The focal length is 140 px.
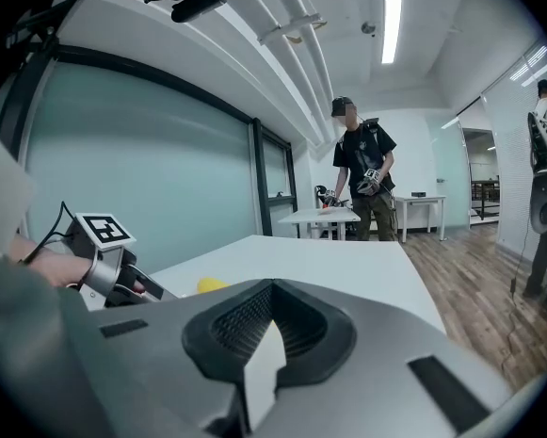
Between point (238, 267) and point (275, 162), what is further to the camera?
point (275, 162)

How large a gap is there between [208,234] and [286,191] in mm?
1196

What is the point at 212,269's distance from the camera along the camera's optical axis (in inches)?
13.27

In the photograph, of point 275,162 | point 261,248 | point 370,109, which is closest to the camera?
point 261,248

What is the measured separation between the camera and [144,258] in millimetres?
478

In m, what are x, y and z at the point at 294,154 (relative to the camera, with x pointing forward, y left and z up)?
(1.727, -0.272, 0.827)

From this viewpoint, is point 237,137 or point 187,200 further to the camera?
point 237,137

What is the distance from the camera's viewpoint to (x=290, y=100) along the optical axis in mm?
1048

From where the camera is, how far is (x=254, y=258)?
0.392m

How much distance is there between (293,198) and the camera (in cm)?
184.3

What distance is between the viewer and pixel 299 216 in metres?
1.050

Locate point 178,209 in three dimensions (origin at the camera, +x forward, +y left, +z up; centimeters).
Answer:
(62.7, 47.3, 4.2)

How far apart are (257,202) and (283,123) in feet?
2.629

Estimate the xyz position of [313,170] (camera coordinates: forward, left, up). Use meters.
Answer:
(1.952, -0.590, 0.705)

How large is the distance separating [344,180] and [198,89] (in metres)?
1.205

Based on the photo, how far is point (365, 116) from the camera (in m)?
1.898

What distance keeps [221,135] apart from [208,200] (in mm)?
469

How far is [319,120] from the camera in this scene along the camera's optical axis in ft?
4.749

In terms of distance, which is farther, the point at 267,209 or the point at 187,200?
the point at 267,209

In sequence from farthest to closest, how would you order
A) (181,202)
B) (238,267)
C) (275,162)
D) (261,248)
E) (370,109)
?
(370,109), (275,162), (181,202), (261,248), (238,267)

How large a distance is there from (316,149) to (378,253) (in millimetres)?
2517

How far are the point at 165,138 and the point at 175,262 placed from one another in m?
0.613

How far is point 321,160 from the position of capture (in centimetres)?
240.0
